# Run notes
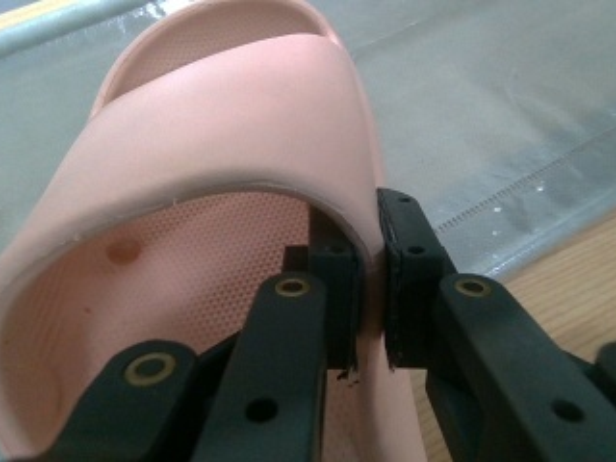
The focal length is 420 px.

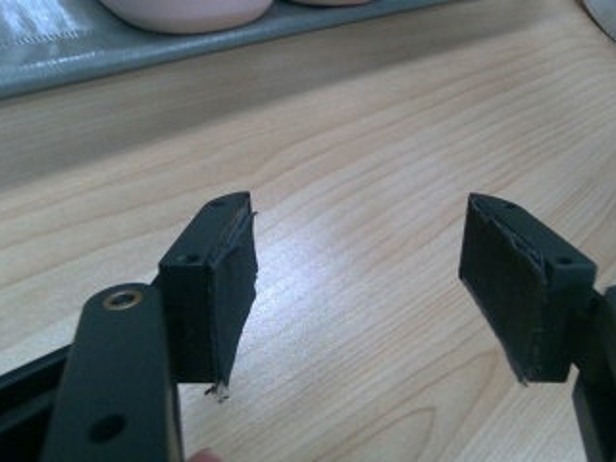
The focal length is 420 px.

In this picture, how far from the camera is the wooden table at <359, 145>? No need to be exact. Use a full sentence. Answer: The estimated depth of the wooden table at <359, 145> from the camera is 21 cm.
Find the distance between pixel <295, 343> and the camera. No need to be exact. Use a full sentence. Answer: Pixel <295, 343> has a depth from the camera of 15 cm.
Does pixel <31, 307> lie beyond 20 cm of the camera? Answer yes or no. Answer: no
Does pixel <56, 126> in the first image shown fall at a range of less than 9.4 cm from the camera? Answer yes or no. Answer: no
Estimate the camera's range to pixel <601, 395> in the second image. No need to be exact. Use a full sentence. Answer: The distance between the lens and pixel <601, 395> in the second image is 7 cm.
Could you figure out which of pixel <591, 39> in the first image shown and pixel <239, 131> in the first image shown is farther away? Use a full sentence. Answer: Depth comparison of pixel <591, 39> in the first image shown and pixel <239, 131> in the first image shown: the farther is pixel <591, 39> in the first image shown.
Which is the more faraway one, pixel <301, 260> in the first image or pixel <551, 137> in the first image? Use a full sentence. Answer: Between pixel <551, 137> in the first image and pixel <301, 260> in the first image, the one that lies farther from the camera is pixel <551, 137> in the first image.
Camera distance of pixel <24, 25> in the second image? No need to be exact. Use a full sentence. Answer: Measured from the camera, pixel <24, 25> in the second image is 20 cm away.
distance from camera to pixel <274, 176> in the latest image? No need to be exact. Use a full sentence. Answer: The camera depth at pixel <274, 176> in the latest image is 19 cm.
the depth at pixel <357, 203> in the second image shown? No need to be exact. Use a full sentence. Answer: Judging by eye, pixel <357, 203> in the second image shown is 19 cm from the camera.
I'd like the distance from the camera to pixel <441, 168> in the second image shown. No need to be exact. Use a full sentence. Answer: Pixel <441, 168> in the second image shown has a depth from the camera of 22 cm.
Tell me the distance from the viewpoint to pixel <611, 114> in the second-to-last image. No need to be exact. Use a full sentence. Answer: Judging by eye, pixel <611, 114> in the second-to-last image is 18 cm from the camera.
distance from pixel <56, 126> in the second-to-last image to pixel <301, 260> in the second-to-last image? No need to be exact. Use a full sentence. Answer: As the crow flies, pixel <56, 126> in the second-to-last image to pixel <301, 260> in the second-to-last image is 18 cm.
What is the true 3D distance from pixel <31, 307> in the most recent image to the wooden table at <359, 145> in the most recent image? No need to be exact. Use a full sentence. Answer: The vector from pixel <31, 307> in the most recent image to the wooden table at <359, 145> in the most recent image has a length of 15 cm.
